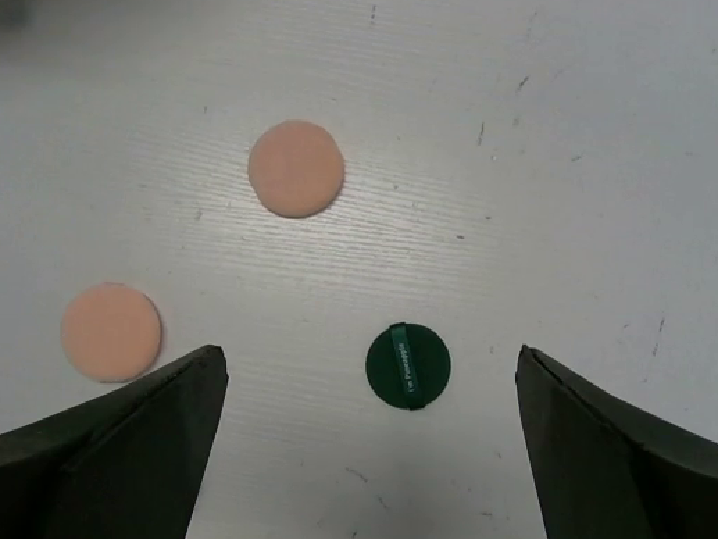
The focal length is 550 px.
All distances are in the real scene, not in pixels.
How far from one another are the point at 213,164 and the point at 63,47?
4.77 inches

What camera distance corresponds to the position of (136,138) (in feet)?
1.165

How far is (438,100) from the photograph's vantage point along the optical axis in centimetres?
35.4

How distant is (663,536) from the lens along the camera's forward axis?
6.7 cm

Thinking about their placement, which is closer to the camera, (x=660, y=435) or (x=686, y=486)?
(x=686, y=486)

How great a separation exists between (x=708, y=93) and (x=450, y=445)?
288 millimetres

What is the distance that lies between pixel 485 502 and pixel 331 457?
0.100 meters

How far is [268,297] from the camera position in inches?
13.52

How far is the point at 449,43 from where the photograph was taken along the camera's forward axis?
14.08 inches

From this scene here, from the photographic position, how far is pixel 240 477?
333mm

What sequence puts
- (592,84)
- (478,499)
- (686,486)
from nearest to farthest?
(686,486) → (478,499) → (592,84)

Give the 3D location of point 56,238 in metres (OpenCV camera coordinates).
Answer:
(-0.188, -0.019, 0.350)

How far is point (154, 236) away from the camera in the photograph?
34.9 cm

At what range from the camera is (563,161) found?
349mm

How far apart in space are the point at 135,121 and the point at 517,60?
24.8cm

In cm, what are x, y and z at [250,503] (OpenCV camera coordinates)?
(-6.7, 14.4, 33.1)

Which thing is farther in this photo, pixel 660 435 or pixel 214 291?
pixel 214 291

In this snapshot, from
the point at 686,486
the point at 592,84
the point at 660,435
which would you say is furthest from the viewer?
the point at 592,84

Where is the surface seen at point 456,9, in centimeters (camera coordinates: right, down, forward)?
(6.4, -17.0, 36.0)

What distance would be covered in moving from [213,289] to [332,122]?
0.130 meters

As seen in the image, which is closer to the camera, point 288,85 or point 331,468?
point 331,468

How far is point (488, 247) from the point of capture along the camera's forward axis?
13.53 inches

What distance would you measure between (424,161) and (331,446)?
189 mm
